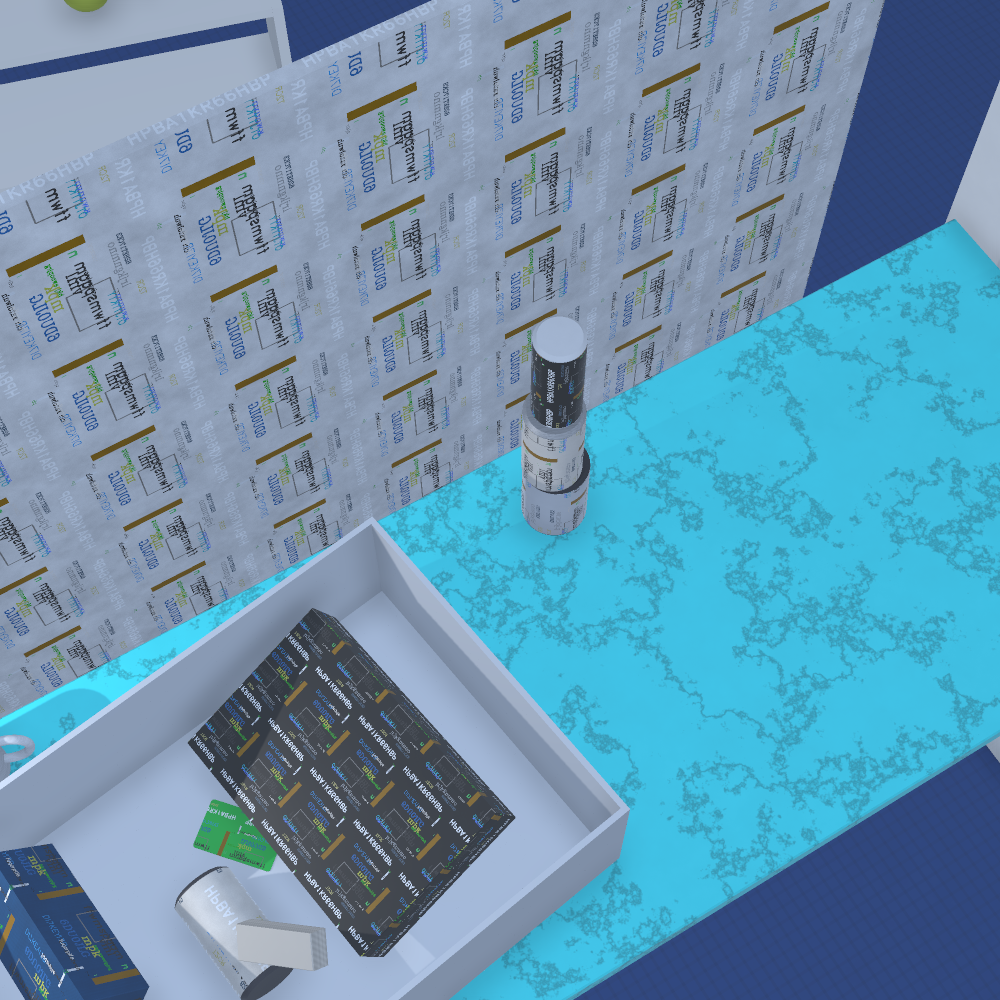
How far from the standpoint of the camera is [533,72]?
1.798 metres

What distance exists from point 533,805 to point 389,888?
205 mm

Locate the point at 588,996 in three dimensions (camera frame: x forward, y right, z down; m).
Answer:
(2.579, 0.135, 0.757)

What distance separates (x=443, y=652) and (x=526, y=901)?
325 mm

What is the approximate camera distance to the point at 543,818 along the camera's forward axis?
5.775ft

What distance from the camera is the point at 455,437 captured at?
238.0 centimetres

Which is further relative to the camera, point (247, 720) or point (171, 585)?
point (171, 585)

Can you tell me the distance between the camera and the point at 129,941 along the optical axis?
1704 mm

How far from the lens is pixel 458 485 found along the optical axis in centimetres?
194.3

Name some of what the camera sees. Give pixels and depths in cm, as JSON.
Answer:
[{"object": "card", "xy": [233, 837], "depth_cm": 175.1}, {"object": "block", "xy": [282, 944], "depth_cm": 157.9}]

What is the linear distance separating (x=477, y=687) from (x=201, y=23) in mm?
980

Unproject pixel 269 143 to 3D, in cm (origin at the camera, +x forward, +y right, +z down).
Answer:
(166.0, -22.6, -35.0)

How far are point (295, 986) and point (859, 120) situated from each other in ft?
7.452

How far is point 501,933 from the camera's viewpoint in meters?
1.612

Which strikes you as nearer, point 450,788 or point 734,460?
point 450,788

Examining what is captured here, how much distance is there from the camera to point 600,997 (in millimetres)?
2578

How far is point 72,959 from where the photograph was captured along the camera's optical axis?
1.546 m

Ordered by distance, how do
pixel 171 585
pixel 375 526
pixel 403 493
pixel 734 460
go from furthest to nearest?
pixel 403 493
pixel 171 585
pixel 734 460
pixel 375 526
